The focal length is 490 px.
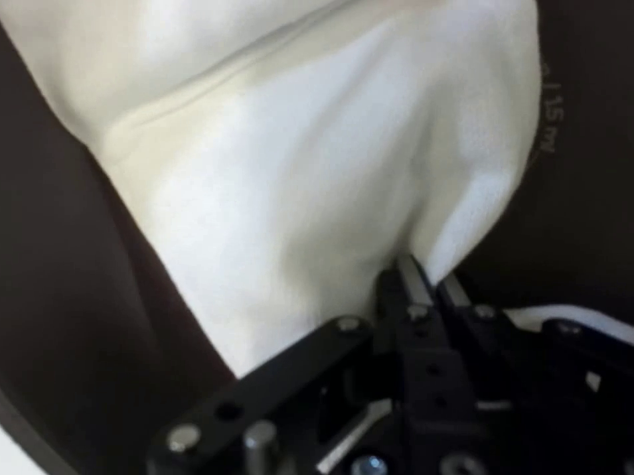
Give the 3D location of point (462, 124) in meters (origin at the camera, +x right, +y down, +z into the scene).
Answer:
(0.043, -0.034, 0.145)

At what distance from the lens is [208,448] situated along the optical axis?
0.278ft

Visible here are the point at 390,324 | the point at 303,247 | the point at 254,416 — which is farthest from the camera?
the point at 303,247

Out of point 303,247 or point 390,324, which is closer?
point 390,324

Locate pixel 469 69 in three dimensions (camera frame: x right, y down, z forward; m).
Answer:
(0.045, -0.050, 0.143)

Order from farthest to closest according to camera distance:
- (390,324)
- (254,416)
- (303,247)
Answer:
(303,247) → (390,324) → (254,416)

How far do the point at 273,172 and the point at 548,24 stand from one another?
0.097m

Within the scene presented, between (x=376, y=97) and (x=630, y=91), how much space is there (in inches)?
3.13

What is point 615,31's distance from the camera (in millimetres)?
145

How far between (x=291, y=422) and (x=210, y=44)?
0.113 m

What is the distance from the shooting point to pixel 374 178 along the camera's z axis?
0.148 metres

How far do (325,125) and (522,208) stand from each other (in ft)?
0.246

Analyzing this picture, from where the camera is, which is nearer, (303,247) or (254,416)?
(254,416)

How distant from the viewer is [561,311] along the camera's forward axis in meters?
0.152

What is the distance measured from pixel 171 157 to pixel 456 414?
0.386 ft

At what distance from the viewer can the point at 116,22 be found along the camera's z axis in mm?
157

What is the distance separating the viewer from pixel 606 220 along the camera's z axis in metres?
0.159

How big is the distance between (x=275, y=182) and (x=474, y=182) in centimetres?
6.0

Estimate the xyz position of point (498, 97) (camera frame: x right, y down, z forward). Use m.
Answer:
(0.054, -0.042, 0.144)

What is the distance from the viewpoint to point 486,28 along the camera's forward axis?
0.143 meters

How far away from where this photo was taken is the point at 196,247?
0.512 feet

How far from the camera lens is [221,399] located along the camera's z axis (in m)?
0.097

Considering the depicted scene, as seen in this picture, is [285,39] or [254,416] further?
[285,39]
